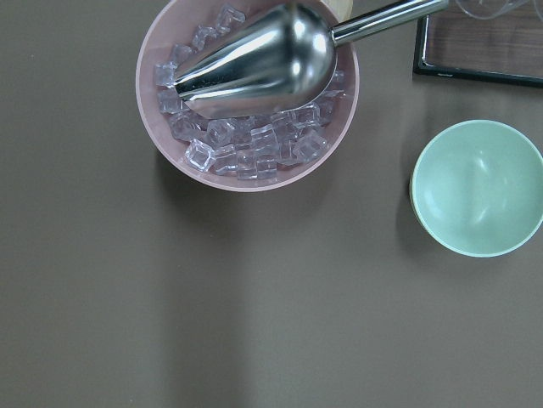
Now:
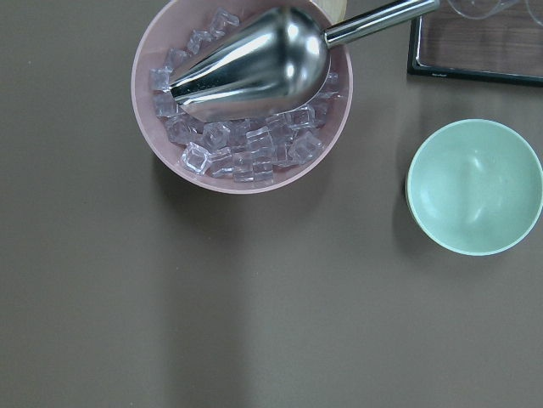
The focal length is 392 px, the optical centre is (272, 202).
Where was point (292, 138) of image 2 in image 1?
[296, 137]
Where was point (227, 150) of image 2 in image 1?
[231, 147]
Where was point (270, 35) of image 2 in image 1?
[276, 31]
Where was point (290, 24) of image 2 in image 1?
[297, 21]
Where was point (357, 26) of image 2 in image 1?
[364, 24]
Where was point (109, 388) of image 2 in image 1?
[109, 385]
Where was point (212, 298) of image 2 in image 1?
[213, 296]
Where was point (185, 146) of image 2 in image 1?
[189, 143]
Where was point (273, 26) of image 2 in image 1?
[280, 23]
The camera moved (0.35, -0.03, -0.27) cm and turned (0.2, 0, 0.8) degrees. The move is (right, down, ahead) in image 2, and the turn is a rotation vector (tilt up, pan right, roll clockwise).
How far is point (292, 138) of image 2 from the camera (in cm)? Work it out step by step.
In image 1: (296, 137)
Lens distortion: small
Without the rotation = (296, 137) rotated by (-0.2, 0, -0.8) degrees = (295, 138)
Shift in x = 295 - 292 = 3 px, too small to triangulate
Depth ≈ 38.4 cm
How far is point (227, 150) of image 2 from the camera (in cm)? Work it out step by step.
In image 1: (231, 147)
Lens distortion: small
Without the rotation = (231, 147) rotated by (-0.2, 0, -0.8) degrees = (230, 149)
Shift in x = 230 - 227 = 3 px, too small to triangulate
Depth ≈ 38.8 cm
